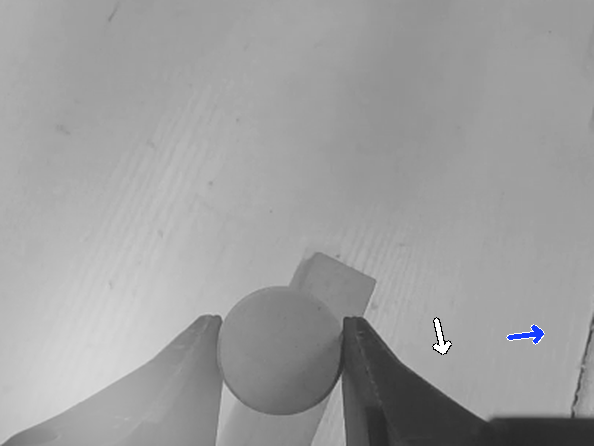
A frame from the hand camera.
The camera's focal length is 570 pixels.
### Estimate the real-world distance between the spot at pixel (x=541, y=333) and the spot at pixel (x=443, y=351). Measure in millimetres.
54

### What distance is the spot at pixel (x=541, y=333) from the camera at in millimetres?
277

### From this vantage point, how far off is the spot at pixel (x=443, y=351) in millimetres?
264

